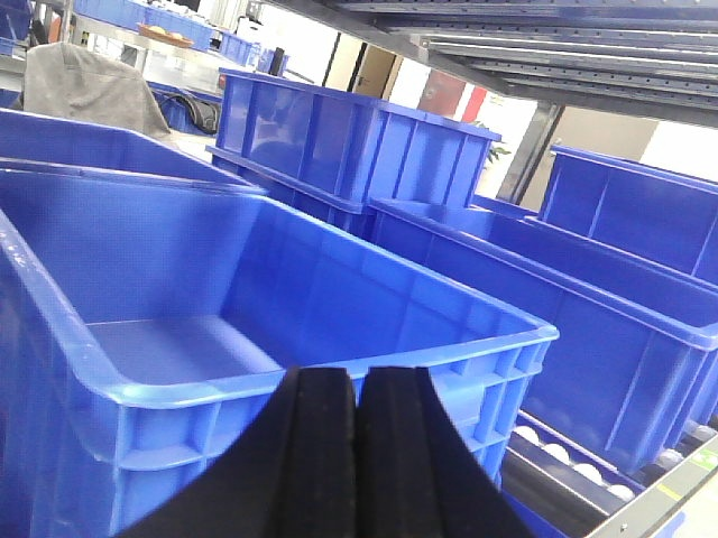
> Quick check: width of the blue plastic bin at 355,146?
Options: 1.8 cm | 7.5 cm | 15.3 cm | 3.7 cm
15.3 cm
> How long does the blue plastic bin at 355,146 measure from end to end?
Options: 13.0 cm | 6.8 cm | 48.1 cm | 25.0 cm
48.1 cm
